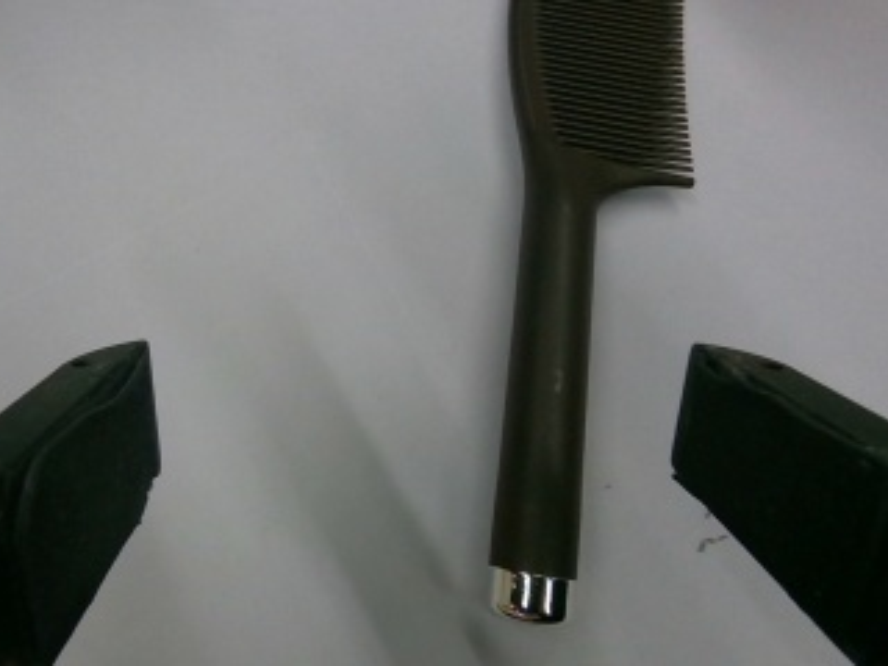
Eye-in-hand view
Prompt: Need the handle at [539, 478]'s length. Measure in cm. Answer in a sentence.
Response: From one end to the other, the handle at [539, 478] is roughly 9.6 centimetres.

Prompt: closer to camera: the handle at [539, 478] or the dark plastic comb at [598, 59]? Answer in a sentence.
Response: Between the handle at [539, 478] and the dark plastic comb at [598, 59], the one more in the foreground is the handle.

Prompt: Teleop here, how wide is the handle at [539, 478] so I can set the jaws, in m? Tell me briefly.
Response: The handle at [539, 478] is approximately 0.017 metres in width.

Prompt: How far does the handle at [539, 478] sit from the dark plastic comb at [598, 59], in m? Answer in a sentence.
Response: The distance from the dark plastic comb at [598, 59] to the handle at [539, 478] is 0.119 metres.

